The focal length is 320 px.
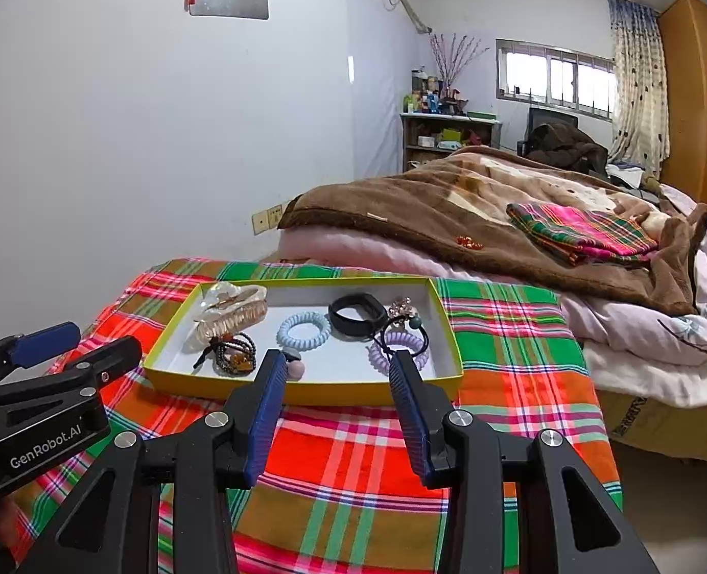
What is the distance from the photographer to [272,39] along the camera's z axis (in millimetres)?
1009

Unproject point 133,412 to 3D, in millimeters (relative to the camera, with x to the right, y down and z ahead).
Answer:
(-201, 119, 221)

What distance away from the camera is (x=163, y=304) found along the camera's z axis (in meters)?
0.366

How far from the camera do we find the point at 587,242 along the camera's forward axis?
0.498m

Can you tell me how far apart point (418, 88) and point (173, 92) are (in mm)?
2045

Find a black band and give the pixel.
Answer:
(357, 314)

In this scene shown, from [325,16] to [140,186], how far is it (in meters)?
1.281

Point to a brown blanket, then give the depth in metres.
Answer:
(440,203), 0.676 metres

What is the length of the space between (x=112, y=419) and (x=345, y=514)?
0.736 feet

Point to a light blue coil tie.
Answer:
[303, 328]

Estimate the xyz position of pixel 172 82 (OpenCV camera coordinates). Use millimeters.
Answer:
(-594, -685, 757)

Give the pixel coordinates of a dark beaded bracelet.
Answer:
[233, 354]

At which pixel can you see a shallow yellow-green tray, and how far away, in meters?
[302, 389], 0.230 meters

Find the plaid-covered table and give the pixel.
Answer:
[517,356]

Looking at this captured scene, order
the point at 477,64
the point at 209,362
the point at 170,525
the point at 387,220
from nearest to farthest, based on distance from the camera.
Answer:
1. the point at 170,525
2. the point at 209,362
3. the point at 387,220
4. the point at 477,64

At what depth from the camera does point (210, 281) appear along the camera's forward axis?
417 millimetres

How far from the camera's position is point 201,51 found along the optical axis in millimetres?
785

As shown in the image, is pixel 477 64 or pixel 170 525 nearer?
pixel 170 525

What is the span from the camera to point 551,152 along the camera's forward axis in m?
1.707

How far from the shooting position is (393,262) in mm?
534

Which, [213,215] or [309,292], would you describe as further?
[213,215]

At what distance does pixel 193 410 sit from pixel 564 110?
2808mm

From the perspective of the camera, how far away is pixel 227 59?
0.890 m
